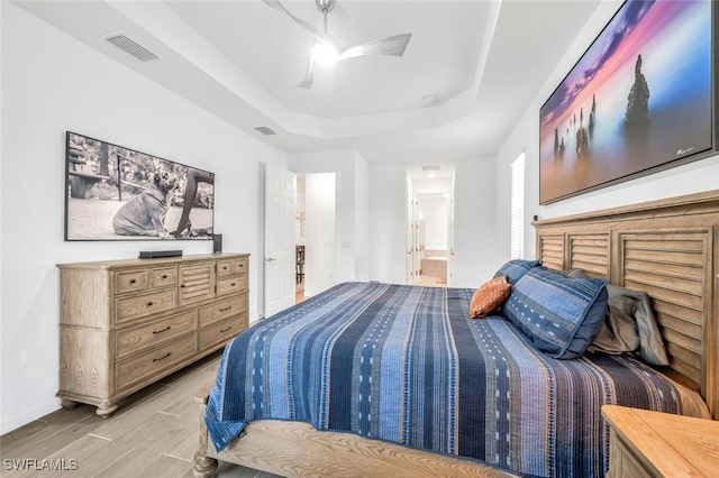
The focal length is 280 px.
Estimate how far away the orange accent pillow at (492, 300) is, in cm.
181.6
